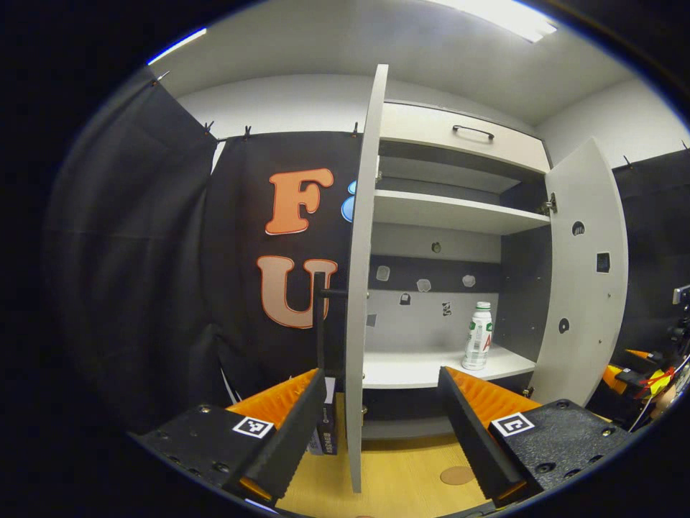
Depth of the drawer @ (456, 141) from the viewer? 422 mm
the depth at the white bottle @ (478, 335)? 446 mm
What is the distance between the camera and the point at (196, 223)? 824 mm
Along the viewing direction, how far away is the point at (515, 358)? 468 mm
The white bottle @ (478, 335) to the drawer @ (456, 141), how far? 527 mm
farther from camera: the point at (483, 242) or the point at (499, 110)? The point at (499, 110)
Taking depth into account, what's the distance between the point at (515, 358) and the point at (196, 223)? 1279 mm
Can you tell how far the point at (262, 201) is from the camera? 886 mm
